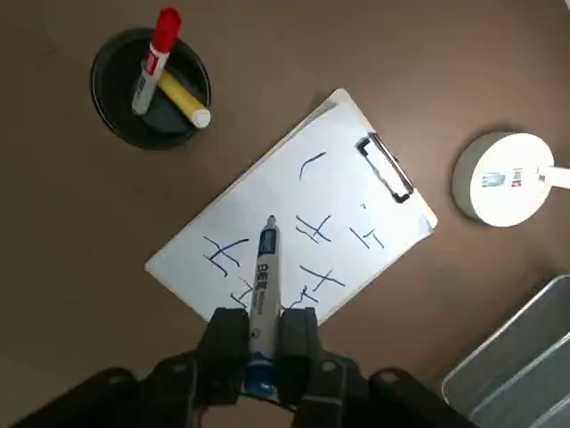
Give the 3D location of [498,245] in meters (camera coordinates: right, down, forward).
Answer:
(0.298, 0.040, 0.483)

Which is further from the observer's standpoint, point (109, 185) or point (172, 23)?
point (109, 185)

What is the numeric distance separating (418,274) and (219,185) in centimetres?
29.2

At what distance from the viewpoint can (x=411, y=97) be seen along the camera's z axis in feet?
1.318

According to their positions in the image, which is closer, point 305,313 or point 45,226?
point 305,313

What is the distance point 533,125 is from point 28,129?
0.586 meters

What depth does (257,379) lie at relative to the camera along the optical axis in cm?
11.6

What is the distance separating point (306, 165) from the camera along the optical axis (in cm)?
40.0

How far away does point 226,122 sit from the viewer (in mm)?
374

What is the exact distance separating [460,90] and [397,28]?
10.8 centimetres

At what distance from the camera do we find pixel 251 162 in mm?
391

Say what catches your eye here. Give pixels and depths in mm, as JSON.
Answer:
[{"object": "blue pen", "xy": [263, 276], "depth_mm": 166}]

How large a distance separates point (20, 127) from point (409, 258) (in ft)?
1.541

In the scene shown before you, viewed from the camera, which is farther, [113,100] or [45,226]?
[45,226]

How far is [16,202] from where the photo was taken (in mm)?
360

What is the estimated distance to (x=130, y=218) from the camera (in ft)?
1.263

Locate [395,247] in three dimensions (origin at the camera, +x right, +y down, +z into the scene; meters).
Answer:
(0.142, 0.039, 0.452)

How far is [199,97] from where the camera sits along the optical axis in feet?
0.942
